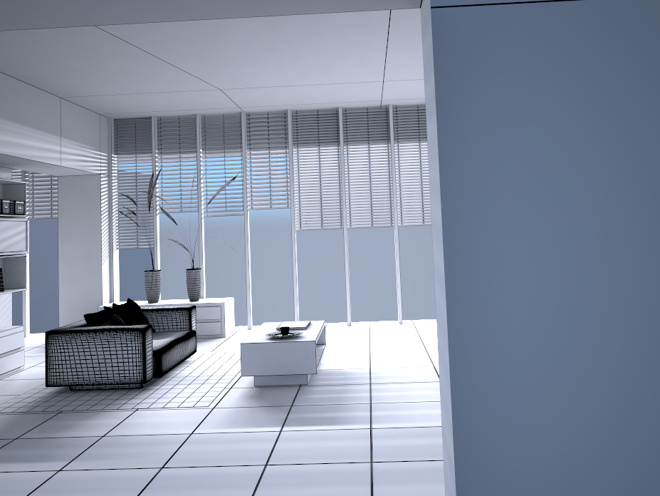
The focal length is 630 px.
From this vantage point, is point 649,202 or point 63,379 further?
point 63,379

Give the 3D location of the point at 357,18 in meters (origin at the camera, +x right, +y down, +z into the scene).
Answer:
(0.23, -1.89, 5.02)

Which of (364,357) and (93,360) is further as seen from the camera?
(364,357)

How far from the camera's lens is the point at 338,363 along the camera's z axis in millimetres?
6411

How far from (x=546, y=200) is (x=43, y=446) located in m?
3.57

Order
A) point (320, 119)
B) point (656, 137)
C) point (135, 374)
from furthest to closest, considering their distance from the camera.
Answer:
point (320, 119), point (135, 374), point (656, 137)

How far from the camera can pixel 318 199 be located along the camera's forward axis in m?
8.87

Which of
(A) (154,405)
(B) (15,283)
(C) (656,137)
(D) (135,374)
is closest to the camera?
(C) (656,137)

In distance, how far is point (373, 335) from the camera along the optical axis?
7.96m

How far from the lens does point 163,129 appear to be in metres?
8.96

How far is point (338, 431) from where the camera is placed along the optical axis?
4280mm

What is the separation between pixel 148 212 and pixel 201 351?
263 centimetres

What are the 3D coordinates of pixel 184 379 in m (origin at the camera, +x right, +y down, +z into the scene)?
(-1.34, 1.21, 5.99)

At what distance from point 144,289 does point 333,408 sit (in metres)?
17.1

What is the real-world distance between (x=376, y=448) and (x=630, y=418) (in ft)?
5.79

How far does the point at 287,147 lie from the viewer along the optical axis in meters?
8.88

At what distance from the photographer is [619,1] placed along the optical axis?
8.03 ft

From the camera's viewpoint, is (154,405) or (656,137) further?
(154,405)

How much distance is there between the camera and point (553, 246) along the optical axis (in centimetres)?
250

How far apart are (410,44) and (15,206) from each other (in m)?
4.75

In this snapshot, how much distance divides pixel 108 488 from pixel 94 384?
2.25m

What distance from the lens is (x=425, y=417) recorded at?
4498 millimetres

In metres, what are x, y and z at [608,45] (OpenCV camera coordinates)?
(1.13, -0.82, 2.46)
